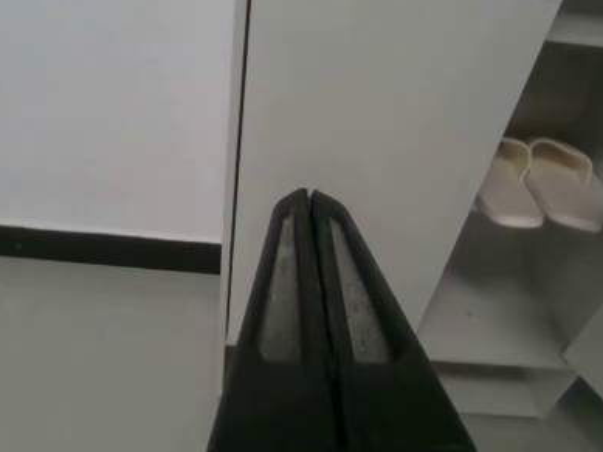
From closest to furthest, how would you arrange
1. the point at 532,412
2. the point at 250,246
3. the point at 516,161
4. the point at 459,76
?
the point at 459,76, the point at 250,246, the point at 516,161, the point at 532,412

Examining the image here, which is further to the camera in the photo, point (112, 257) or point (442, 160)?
point (112, 257)

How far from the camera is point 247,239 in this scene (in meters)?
0.480

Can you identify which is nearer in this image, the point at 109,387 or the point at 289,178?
the point at 289,178

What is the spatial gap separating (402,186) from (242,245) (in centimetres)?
15.8

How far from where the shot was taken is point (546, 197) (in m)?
0.564

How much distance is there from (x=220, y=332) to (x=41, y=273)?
40.9 centimetres

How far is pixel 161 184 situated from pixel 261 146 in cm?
36.7

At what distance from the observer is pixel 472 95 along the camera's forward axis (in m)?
0.408

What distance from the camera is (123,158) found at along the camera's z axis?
713mm

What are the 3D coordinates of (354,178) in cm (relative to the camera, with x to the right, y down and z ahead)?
(4.4, -4.1, 44.9)

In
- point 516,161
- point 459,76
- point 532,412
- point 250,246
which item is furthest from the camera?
point 532,412

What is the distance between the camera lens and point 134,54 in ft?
2.039

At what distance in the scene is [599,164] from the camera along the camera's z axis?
2.130 feet

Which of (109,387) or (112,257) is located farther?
(112,257)

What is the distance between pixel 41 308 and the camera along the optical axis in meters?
0.749

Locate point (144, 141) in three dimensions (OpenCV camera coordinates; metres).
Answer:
(-0.221, -0.118, 0.697)

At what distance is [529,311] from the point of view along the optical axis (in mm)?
718

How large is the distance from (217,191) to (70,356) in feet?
1.039

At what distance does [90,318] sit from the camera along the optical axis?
75.0 cm

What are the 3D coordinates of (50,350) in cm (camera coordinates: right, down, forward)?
(-35.8, 17.7, 69.6)

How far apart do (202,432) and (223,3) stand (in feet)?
1.731

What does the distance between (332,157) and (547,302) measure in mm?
461
